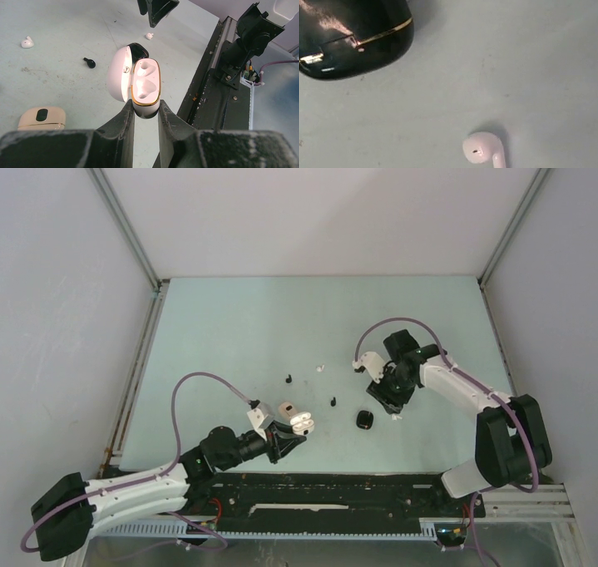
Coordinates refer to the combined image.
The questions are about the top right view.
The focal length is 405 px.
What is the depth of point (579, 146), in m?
0.203
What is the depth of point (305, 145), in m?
0.206
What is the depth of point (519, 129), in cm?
19.8
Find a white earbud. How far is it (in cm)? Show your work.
Pixel: (485, 152)
Opposite edges: (465, 138), (507, 162)
Apparent size = √((507 - 465)² + (162 - 138)²) = 48 px
Real size ≈ 2.5 cm
Distance from the camera = focal length · real size / apparent size = 405 · 2.5 / 48 = 21.1 cm
